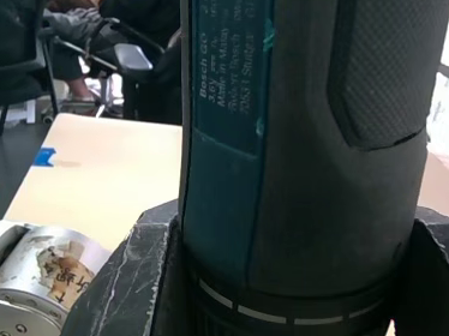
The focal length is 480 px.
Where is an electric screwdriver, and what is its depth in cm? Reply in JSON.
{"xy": [316, 12], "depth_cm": 5.4}
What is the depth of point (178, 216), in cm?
7.7
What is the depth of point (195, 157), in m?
0.067
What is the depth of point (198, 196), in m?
0.069
